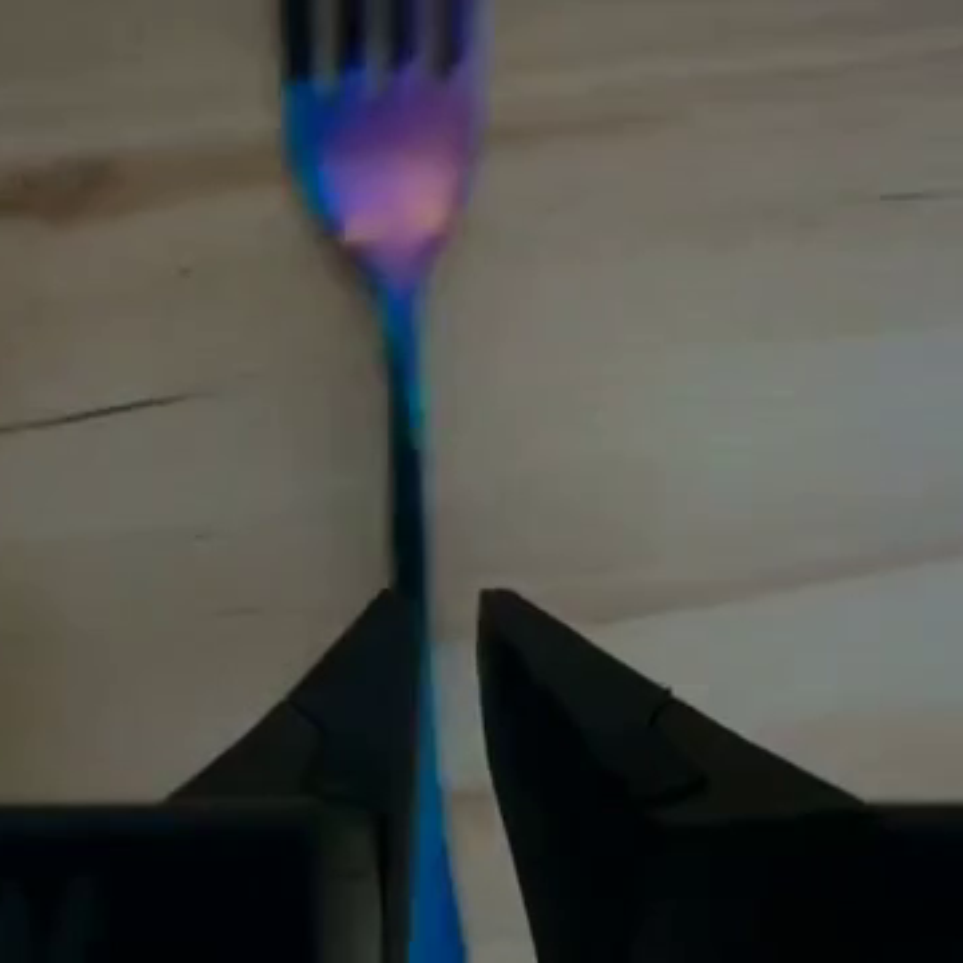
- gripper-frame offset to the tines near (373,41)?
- left: 10 millimetres; up: 70 millimetres; forward: 11 millimetres
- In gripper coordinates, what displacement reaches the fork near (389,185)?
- left: 8 millimetres; up: 54 millimetres; forward: 9 millimetres
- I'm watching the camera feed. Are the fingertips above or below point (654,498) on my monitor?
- below
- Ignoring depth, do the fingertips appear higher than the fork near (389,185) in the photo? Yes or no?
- no
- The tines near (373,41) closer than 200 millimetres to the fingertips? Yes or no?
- yes
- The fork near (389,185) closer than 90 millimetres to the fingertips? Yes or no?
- yes
